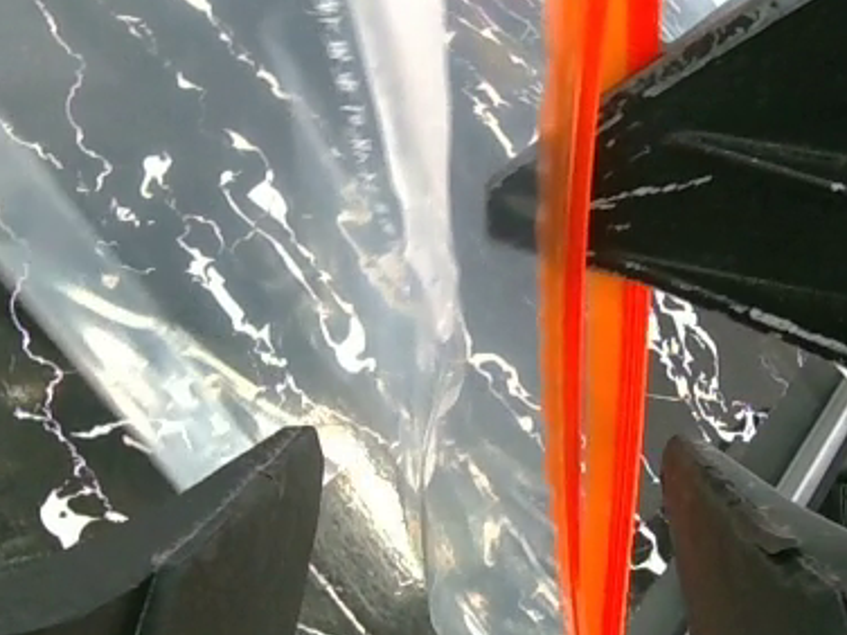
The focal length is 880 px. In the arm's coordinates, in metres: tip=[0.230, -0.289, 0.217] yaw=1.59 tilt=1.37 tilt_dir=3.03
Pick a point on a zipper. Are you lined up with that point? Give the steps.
Zipper: pixel (595, 365)
Spot straight below the gripper: (173, 625)
Offset right in the image ≈ 0.009 m
Offset up in the image ≈ 0.014 m
Image right, in the arm's axes = (cos(yaw), sin(yaw)) = (cos(1.59), sin(1.59)) = (-0.019, 1.000)
Image up, in the arm's axes = (-sin(yaw), cos(yaw)) = (-1.000, -0.019)
Move = offset right × image right + offset up × image up = 0.009 × (-0.019, 1.000) + 0.014 × (-1.000, -0.019) = (-0.014, 0.009) m
Goal = tip + move = (0.230, -0.289) + (-0.014, 0.009) = (0.216, -0.280) m
Distance to move = √((-0.014)² + 0.009²) = 0.017 m
Lined up (within 0.02 m)? 0.017 < 0.02, so yes
